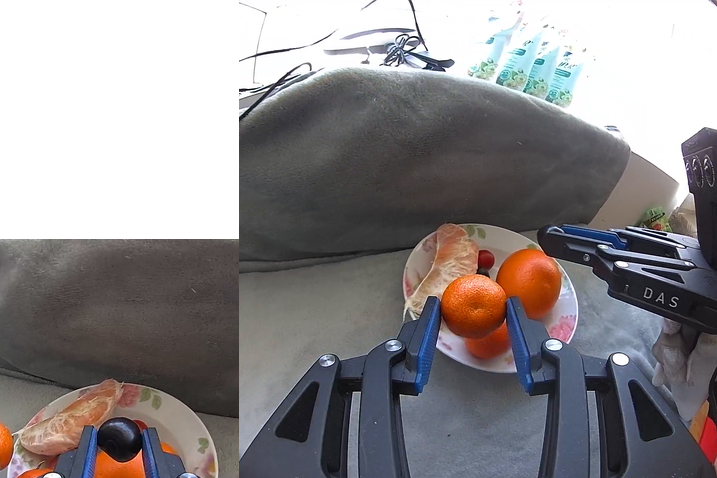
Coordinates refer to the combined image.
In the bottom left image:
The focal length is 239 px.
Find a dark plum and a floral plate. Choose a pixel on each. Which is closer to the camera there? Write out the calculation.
Dark plum: at (118, 438), depth ≈ 11.6 cm
Floral plate: at (196, 434), depth ≈ 19.7 cm
Compare the depths: 11.6 < 19.7
Closer: dark plum
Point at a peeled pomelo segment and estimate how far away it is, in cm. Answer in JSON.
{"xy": [68, 427], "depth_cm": 18.4}
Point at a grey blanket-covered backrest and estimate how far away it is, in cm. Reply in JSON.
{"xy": [173, 303], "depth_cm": 17.7}
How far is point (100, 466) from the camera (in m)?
0.150
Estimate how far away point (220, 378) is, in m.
0.210
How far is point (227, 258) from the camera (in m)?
0.138
